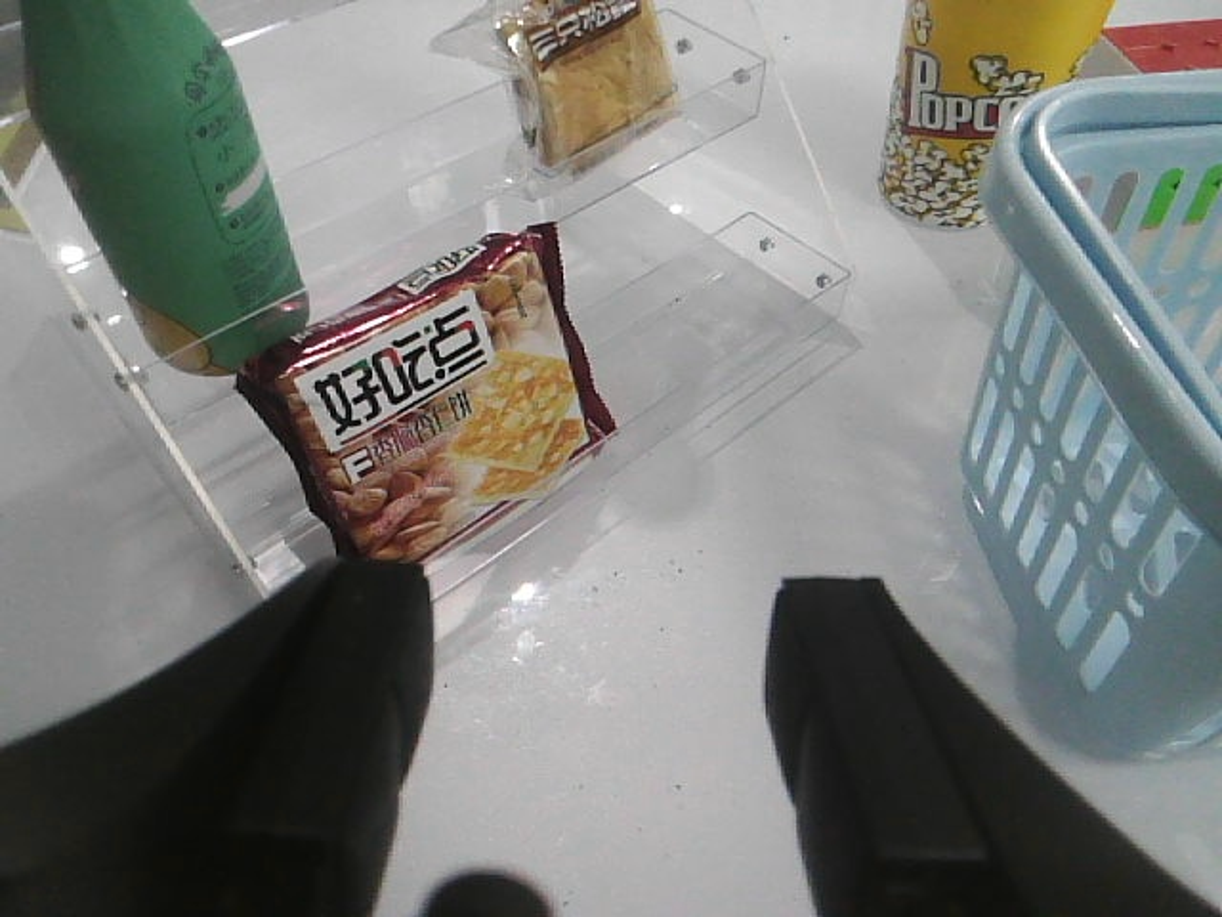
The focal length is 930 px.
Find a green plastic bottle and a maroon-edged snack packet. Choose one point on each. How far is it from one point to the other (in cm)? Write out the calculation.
Green plastic bottle: pixel (138, 104), depth: about 29.3 cm
Maroon-edged snack packet: pixel (430, 409), depth: about 38.1 cm
Difference in the image plane: about 11.9 cm
Depth difference = 38.1 - 29.3 = 8.8 cm
Total distance = sqrt(difference in the image plane^2 + depth difference^2) = sqrt(11.9^2 + 8.8^2) = 14.8 cm
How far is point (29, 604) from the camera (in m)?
0.422
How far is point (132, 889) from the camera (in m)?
0.063
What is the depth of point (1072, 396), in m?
0.333
